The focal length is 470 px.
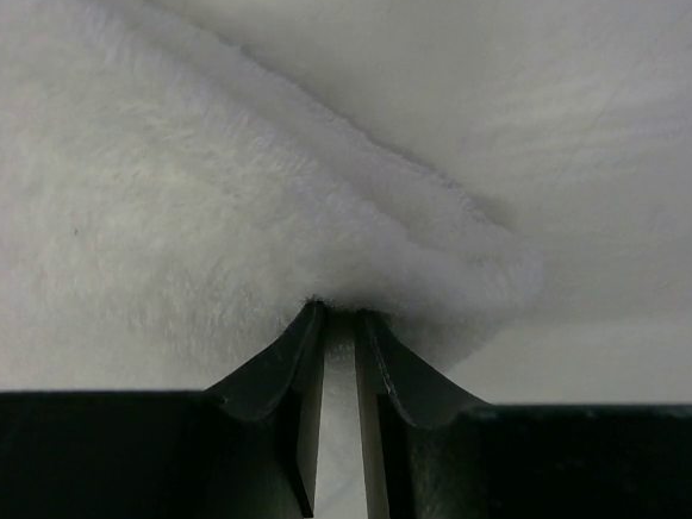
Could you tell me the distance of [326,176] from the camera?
131mm

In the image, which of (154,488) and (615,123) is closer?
(154,488)

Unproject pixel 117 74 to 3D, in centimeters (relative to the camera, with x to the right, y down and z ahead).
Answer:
(-6.1, -4.9, 12.2)

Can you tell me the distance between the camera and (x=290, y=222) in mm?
137

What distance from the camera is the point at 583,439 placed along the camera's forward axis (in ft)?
0.10

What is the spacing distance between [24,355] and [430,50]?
182mm

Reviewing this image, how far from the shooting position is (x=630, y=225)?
12.9 cm

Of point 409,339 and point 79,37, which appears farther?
point 409,339

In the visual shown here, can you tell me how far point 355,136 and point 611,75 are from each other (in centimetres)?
6.4

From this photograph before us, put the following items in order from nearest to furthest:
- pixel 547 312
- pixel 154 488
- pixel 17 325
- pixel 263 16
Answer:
1. pixel 154 488
2. pixel 263 16
3. pixel 547 312
4. pixel 17 325

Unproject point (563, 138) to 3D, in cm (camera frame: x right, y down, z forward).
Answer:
(5.6, -3.1, 12.0)

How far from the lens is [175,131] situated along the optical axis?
12.6 cm

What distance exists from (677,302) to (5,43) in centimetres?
20.3

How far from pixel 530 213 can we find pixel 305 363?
0.08 metres

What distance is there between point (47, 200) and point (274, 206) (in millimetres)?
73

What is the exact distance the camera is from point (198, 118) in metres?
0.12

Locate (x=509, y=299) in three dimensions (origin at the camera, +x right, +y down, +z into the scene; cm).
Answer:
(4.9, 1.2, 14.0)

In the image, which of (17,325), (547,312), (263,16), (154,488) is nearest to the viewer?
(154,488)

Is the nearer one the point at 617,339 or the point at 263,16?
the point at 263,16

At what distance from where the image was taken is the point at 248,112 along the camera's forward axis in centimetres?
12.4

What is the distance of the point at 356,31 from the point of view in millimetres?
114

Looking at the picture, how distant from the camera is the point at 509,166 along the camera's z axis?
12.5cm

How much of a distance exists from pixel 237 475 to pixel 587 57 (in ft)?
0.38
